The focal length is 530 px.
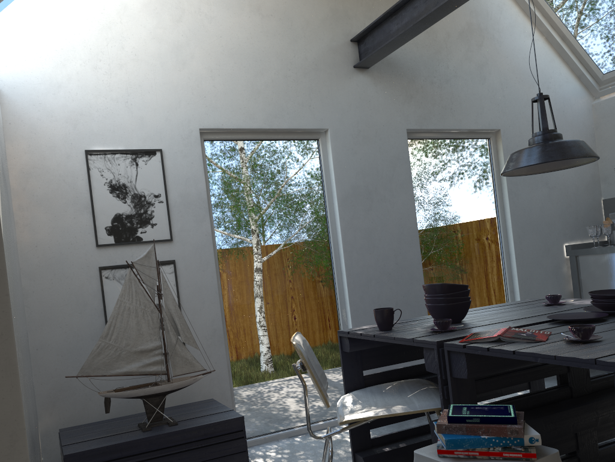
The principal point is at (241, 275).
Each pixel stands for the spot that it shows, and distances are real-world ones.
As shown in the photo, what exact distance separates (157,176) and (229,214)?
56 cm

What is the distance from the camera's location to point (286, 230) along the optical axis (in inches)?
147

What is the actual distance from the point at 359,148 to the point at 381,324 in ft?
5.59

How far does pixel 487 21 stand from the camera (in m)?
4.40

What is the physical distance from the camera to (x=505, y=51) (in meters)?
4.47

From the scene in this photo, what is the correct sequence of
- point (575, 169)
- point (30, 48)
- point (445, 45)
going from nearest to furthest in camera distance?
point (30, 48) < point (445, 45) < point (575, 169)

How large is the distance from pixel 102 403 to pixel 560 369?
7.94 feet

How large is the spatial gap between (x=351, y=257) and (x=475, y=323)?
4.42 feet

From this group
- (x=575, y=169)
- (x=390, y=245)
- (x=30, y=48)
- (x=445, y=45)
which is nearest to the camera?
(x=30, y=48)

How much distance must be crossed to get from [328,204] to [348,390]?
149 cm

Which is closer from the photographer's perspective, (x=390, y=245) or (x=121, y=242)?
(x=121, y=242)

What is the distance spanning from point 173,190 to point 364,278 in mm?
1524

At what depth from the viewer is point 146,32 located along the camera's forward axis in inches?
131

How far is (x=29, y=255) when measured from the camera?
302cm

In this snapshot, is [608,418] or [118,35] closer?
[608,418]

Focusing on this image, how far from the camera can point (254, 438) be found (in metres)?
3.56

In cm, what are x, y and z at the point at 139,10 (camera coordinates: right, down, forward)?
(-63, -167, 331)

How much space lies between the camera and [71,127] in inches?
123

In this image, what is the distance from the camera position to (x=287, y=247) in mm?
3731

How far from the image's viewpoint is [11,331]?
133 cm

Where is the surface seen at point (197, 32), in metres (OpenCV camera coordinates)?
(-0.28, -1.59, 3.45)

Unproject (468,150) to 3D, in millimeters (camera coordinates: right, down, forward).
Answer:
(1893, -1040, 4371)

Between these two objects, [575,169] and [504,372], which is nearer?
[504,372]
